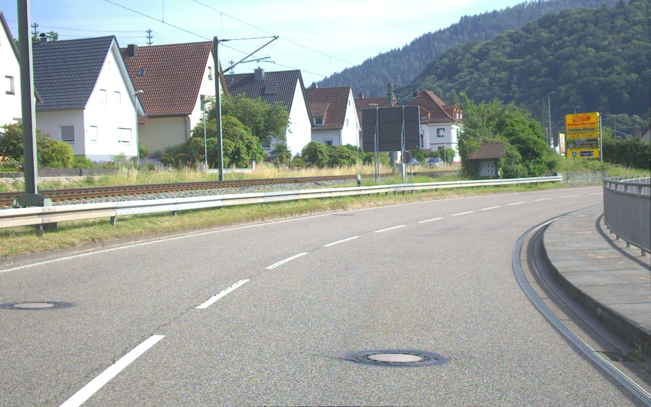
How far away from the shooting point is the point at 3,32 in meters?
70.3

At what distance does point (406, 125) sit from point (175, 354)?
49.0 m

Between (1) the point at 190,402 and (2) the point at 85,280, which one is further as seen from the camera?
(2) the point at 85,280

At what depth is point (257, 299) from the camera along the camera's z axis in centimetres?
1384

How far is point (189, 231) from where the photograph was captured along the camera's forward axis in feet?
91.8

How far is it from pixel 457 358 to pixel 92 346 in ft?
10.3

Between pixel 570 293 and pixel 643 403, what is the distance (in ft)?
25.0

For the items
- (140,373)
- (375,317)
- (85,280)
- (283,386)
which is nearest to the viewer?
(283,386)

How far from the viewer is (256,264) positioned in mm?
19285

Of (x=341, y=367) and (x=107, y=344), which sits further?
(x=107, y=344)

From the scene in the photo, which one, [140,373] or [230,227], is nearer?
[140,373]

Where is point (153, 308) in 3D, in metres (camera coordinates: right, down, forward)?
(-1.89, 1.20, 12.94)

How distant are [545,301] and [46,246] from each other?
31.5 ft

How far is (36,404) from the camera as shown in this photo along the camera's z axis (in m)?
7.50

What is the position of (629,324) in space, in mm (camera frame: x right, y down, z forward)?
(2932, 1193, 11129)

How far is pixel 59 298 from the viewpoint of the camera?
538 inches

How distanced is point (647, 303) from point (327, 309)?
3510 millimetres

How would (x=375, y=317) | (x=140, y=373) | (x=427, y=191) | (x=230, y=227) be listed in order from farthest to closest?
(x=427, y=191)
(x=230, y=227)
(x=375, y=317)
(x=140, y=373)

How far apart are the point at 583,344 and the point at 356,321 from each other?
8.14 ft

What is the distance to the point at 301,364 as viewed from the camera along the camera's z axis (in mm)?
9287

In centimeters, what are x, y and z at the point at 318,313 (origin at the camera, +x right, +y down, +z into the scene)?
(-5, 124, 1270)

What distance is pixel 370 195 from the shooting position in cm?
4819

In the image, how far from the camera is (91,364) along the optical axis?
9.06 meters
